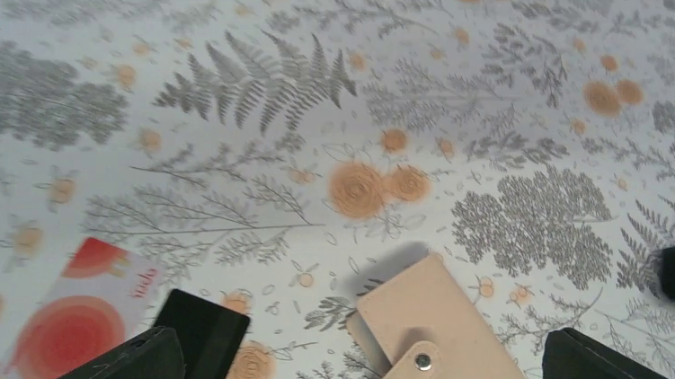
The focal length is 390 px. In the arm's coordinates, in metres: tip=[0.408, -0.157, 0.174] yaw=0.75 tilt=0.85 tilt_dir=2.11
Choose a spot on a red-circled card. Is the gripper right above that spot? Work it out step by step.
Red-circled card: pixel (86, 318)
Spot straight below the gripper: (304, 361)
Gap right in the picture ≈ -0.130 m
Gap up in the picture ≈ 0.023 m
Picture right, in the arm's axes = (cos(yaw), sin(yaw)) = (cos(0.75), sin(0.75)) = (0.732, 0.682)
Picture up, in the arm's axes = (-sin(yaw), cos(yaw)) = (-0.682, 0.732)
Move = gap right × picture right + gap up × picture up = -0.130 × (0.732, 0.682) + 0.023 × (-0.682, 0.732) = (-0.111, -0.072) m
Target = tip + move = (0.408, -0.157) + (-0.111, -0.072) = (0.297, -0.229) m
Length of the move = √((-0.111)² + (-0.072)²) = 0.132 m
Lined up (within 0.02 m)? 0.132 ≥ 0.02, so no
